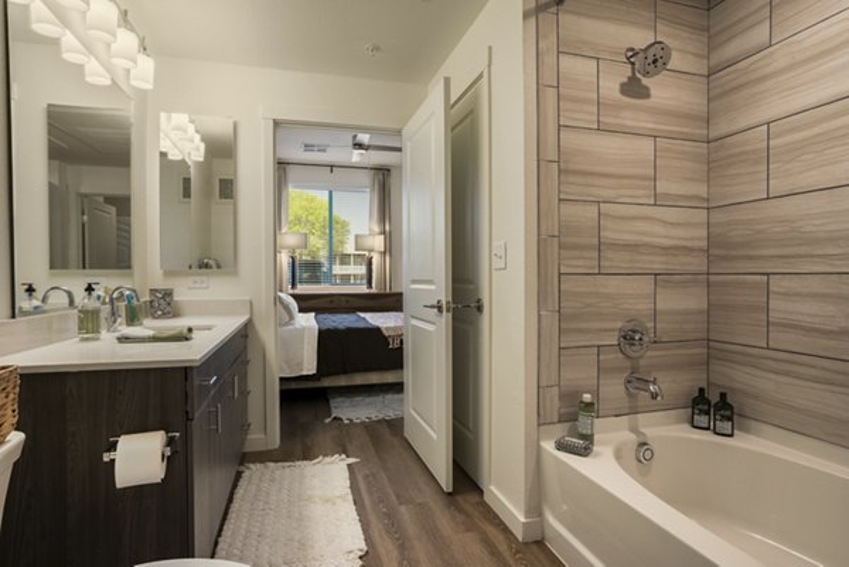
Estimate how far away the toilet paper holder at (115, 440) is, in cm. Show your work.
Opposite edges: (102, 452), (176, 448)
Real span: about 21.9 cm
Span in the image = sqrt((176 - 102)^2 + (452 - 448)^2) = 74 px
Focal length: about 440 px
Distance from the camera = focal length * real span / span in the image = 440 * 21.9 / 74 = 130.2 cm
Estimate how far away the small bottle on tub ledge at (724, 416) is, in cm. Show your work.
Opposite edges: (724, 391), (723, 436)
Real span: about 18.8 cm
Span in the image = sqrt((724 - 723)^2 + (436 - 391)^2) = 45 px
Distance from the camera = focal length * real span / span in the image = 440 * 18.8 / 45 = 183.8 cm
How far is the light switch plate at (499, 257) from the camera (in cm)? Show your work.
Opposite edges: (499, 241), (499, 270)
Real span: about 13.3 cm
Span in the image = 270 - 241 = 29 px
Distance from the camera = focal length * real span / span in the image = 440 * 13.3 / 29 = 201.8 cm
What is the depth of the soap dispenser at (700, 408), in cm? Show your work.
Opposite edges: (701, 386), (700, 430)
Real span: about 18.9 cm
Span in the image = sqrt((701 - 700)^2 + (430 - 386)^2) = 44 px
Distance from the camera = focal length * real span / span in the image = 440 * 18.9 / 44 = 189.0 cm
